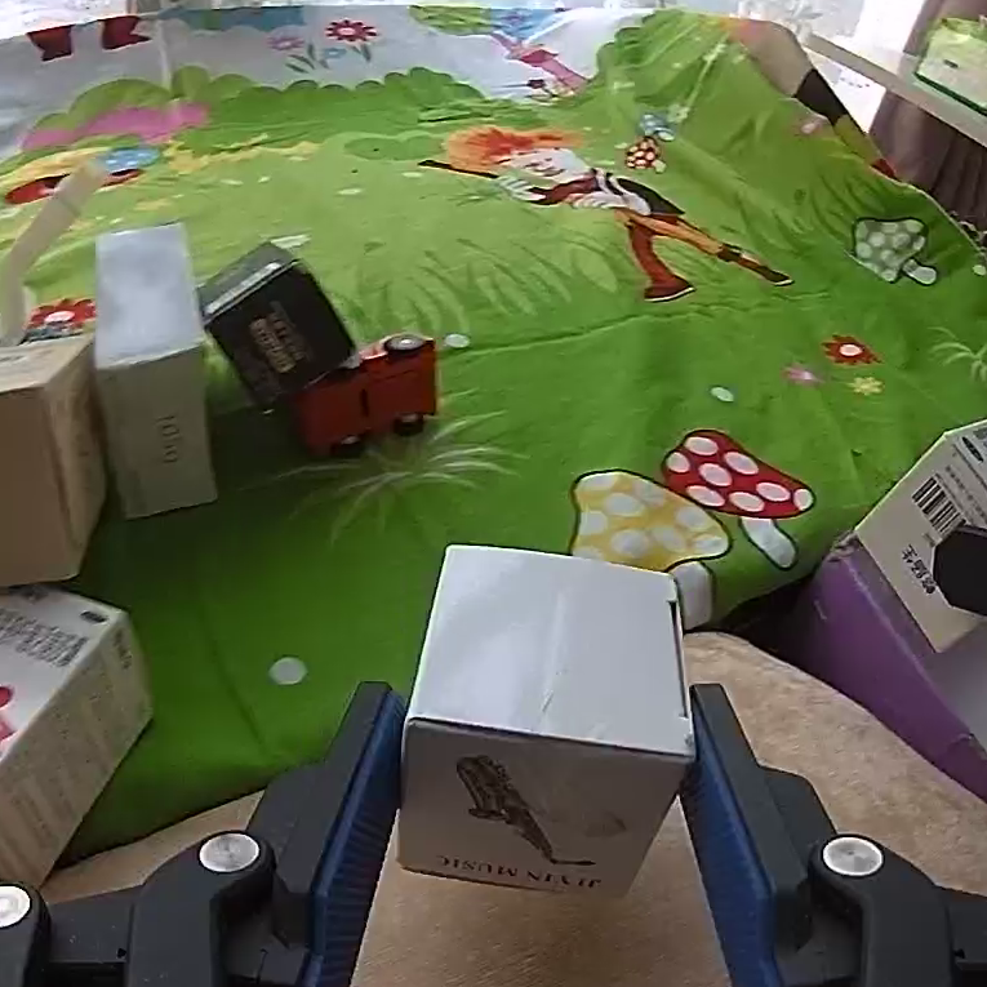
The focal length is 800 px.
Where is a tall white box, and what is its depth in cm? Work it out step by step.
Position in the image: (546, 716)
Edges: (410, 702), (692, 743)
Apparent size = √((692 − 410)² + (743 − 702)²) = 285 px
Actual size ≈ 3.8 cm
Distance from the camera = focal length × actual size ÷ apparent size = 800 × 3.8 ÷ 285 = 10.7 cm
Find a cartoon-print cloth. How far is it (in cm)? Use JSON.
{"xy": [696, 325], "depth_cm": 39.4}
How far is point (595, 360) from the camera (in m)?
0.356
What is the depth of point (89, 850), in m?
0.168
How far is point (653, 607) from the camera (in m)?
0.124
